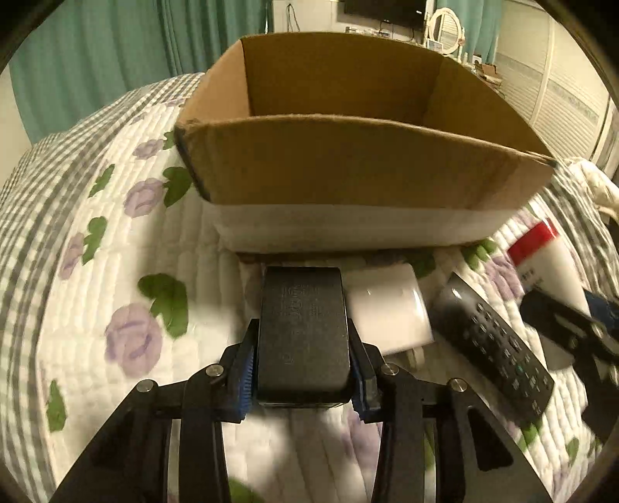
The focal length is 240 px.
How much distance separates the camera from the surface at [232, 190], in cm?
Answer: 9.1 cm
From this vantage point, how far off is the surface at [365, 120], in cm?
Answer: 6.5 cm
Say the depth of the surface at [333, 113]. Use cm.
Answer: 23.3 cm
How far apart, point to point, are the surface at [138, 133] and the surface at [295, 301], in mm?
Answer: 311 mm
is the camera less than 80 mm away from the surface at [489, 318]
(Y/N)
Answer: N
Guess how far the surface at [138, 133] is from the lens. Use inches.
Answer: 8.9 in
